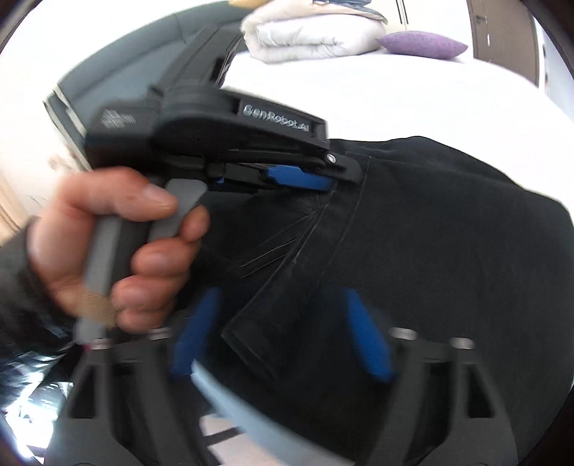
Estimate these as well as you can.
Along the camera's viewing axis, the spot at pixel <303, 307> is 157 millimetres out.
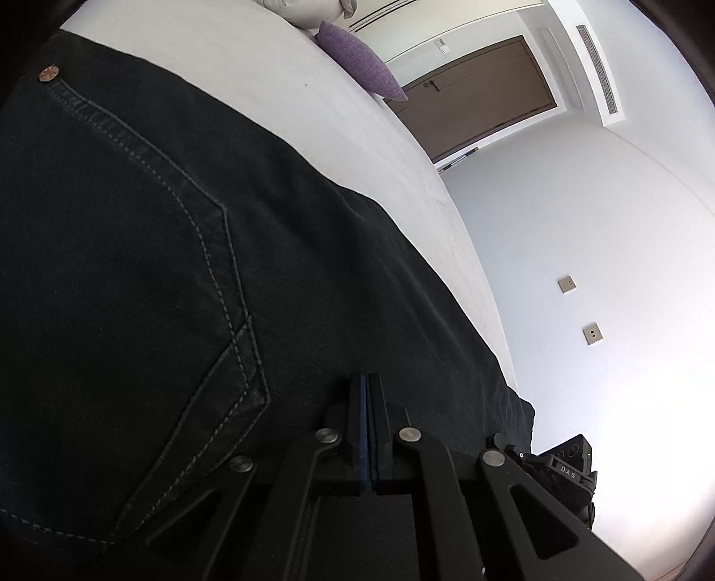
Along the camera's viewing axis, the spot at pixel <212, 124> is 109 millimetres out.
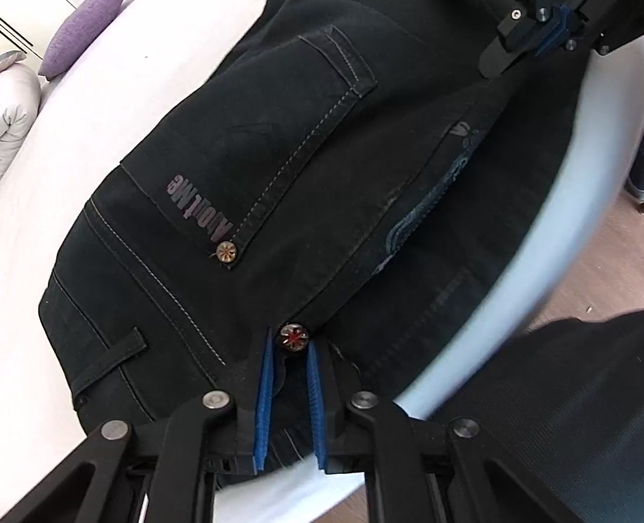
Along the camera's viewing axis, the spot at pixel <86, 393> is 163 millimetres out.
